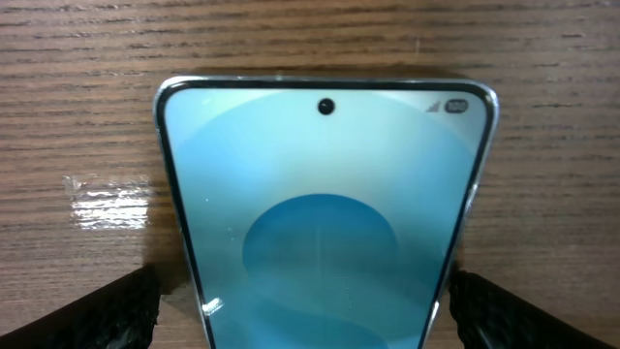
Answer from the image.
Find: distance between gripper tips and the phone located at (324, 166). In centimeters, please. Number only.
4.2

